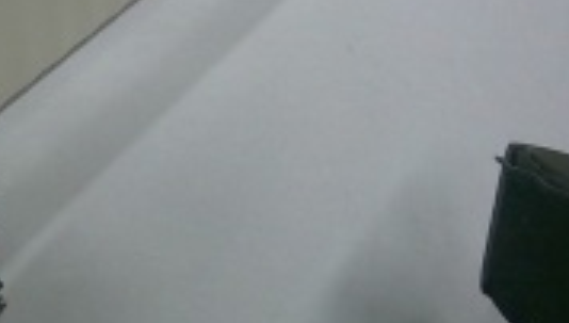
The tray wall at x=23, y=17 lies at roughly 10 centimetres from the camera.
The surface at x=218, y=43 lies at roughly 14 centimetres from the camera.
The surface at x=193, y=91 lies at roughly 13 centimetres from the camera.
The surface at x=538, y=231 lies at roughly 8 centimetres from the camera.
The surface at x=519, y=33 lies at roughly 16 centimetres from the camera.
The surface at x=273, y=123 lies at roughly 13 centimetres from the camera.
